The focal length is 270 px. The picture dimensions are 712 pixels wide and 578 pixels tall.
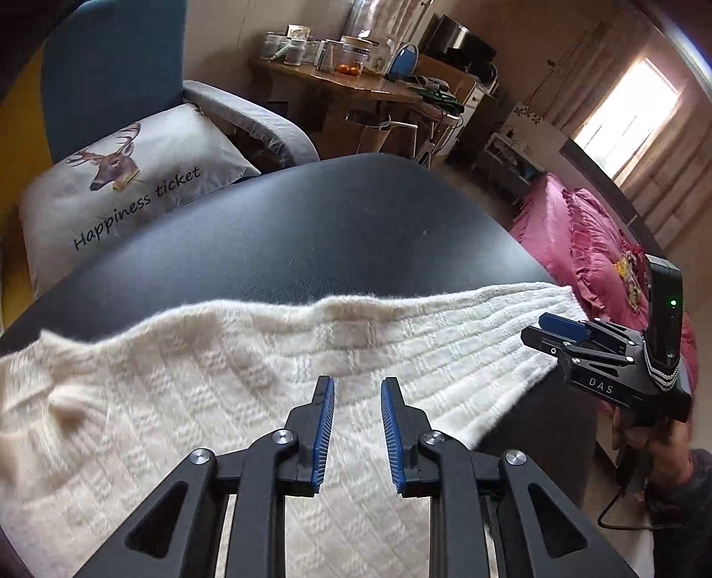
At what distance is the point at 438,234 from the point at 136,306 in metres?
0.367

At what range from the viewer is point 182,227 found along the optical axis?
0.773ft

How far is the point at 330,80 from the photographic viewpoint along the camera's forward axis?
632 millimetres

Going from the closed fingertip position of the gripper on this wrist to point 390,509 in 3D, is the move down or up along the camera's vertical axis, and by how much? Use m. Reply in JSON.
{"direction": "down", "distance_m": 0.101}

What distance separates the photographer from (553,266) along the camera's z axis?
64.9 centimetres

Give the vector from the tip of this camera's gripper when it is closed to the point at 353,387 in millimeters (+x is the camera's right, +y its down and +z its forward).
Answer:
(0, 22, 70)

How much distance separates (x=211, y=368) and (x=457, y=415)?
20.1cm

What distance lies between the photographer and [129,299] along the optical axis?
18.1cm

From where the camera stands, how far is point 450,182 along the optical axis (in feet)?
5.533

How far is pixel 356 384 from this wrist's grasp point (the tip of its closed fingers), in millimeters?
75

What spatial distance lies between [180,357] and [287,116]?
3.759ft

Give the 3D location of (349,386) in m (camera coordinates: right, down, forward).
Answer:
(-0.004, 0.056, 0.200)

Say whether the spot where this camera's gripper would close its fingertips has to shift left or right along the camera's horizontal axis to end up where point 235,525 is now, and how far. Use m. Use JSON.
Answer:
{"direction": "left", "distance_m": 0.027}

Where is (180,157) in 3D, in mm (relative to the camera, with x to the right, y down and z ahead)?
(-336, -298, 386)

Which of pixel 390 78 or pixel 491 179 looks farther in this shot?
pixel 491 179

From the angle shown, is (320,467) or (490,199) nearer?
(320,467)

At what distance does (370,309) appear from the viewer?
0.767 feet

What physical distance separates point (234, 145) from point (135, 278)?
44.2 cm

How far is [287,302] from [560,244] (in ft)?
3.197

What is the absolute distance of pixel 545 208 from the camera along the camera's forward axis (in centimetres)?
104.5

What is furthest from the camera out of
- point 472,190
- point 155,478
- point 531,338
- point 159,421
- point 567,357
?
point 472,190

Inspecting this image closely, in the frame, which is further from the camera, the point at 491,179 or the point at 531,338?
the point at 491,179

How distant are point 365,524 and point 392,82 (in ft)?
4.988

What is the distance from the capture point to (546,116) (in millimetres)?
1456

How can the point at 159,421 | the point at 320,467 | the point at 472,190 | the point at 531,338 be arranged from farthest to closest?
the point at 472,190, the point at 531,338, the point at 159,421, the point at 320,467

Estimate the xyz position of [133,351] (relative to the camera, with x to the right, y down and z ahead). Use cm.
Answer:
(-16.4, 3.0, 15.2)

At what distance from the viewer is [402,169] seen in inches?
17.34
